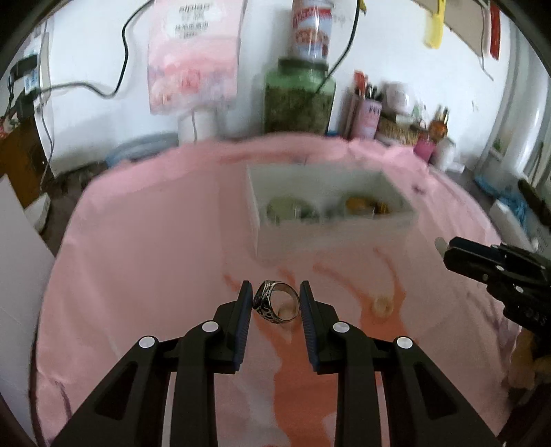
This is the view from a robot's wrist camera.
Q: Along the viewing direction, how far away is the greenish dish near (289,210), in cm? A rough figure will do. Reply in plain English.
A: Seen from the camera, the greenish dish near (289,210) lies at a depth of 23 cm.
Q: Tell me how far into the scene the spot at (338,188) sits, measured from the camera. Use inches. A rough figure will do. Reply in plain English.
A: Along the camera's viewing axis, the spot at (338,188) is 11 in out.
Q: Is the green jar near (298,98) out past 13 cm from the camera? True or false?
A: true
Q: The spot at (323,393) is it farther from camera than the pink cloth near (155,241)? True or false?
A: false
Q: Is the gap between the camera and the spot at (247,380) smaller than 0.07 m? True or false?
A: false
